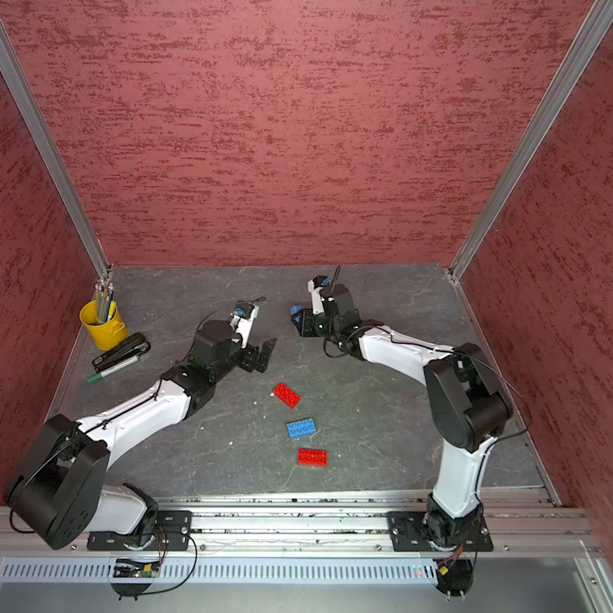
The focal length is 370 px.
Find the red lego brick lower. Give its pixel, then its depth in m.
(306, 457), 0.838 m
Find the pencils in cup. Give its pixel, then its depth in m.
(104, 297), 0.944 m
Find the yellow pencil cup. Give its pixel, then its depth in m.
(107, 335), 0.978 m
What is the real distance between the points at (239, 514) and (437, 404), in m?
0.499
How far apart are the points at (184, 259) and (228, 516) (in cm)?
78.1
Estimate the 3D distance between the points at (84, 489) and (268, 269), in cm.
90.5
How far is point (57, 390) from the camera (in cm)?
100.9
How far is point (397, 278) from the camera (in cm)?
122.0
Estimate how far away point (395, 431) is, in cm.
89.3
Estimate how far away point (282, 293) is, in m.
1.173
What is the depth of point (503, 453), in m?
0.869
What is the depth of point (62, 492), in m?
0.424
